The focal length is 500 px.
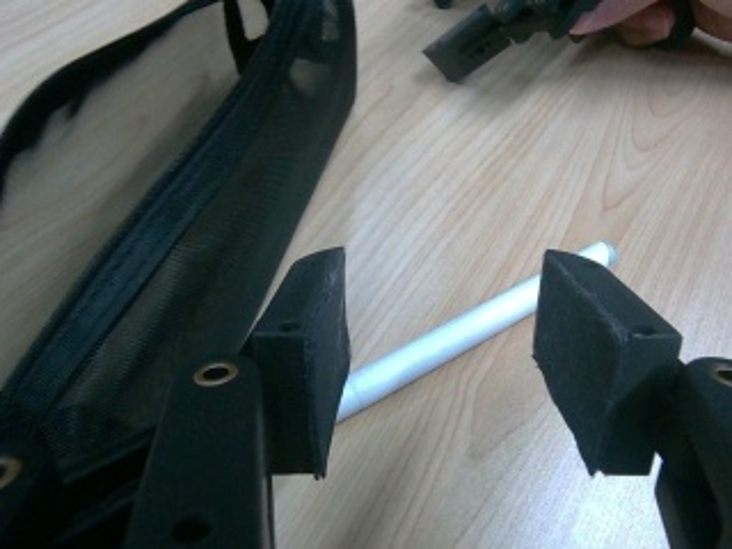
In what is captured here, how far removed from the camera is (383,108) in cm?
26.0

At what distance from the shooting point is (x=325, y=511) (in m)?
0.160

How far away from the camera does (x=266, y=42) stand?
6.41 inches

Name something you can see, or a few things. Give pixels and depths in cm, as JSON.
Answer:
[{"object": "white pen", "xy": [463, 332], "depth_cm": 18.4}]

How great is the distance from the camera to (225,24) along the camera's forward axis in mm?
229

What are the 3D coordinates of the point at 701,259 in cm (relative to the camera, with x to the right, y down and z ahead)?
(14.3, -0.6, 20.2)

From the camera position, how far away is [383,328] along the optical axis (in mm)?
193

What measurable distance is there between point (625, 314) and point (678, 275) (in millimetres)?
152

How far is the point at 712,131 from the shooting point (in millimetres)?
242

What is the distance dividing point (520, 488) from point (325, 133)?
0.158 meters

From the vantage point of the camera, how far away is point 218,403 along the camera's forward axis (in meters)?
0.067

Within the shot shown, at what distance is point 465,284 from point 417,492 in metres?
0.082

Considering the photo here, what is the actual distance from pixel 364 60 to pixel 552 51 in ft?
0.357

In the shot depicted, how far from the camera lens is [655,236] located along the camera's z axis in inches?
8.25

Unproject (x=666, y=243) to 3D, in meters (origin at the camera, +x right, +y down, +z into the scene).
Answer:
(0.131, -0.013, 0.207)

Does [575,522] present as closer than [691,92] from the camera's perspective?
Yes

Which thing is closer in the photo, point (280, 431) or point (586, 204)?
point (280, 431)

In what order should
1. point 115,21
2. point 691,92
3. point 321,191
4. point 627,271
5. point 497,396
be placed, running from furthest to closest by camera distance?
1. point 115,21
2. point 691,92
3. point 321,191
4. point 627,271
5. point 497,396
